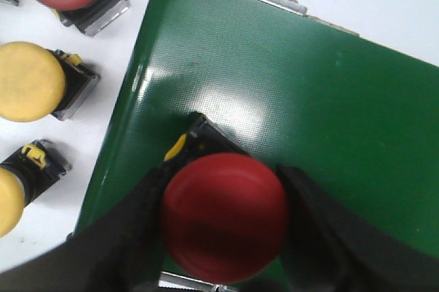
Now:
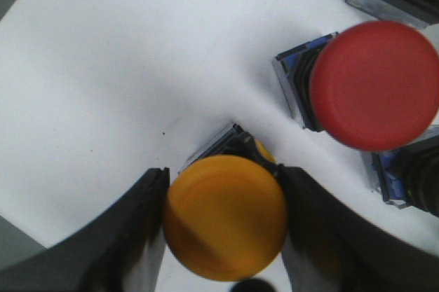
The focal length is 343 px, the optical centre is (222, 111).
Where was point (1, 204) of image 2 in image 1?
out of view
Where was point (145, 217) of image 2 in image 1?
on the gripper
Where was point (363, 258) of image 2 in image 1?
on the gripper
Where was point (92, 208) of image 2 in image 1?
out of view
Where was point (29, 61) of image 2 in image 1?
out of view
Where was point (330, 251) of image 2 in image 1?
on the gripper
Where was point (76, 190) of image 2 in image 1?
out of view
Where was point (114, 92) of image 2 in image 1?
out of view
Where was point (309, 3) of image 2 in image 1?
out of view
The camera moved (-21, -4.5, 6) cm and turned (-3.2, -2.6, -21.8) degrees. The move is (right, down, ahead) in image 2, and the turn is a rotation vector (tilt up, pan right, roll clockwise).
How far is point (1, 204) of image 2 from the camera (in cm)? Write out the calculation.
Same point in image 1: out of view, so can't triangulate
Depth: about 17.6 cm
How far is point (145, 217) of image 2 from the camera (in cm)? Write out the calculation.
Same point in image 1: it moves with the camera, so can't triangulate
Depth: about 8.9 cm
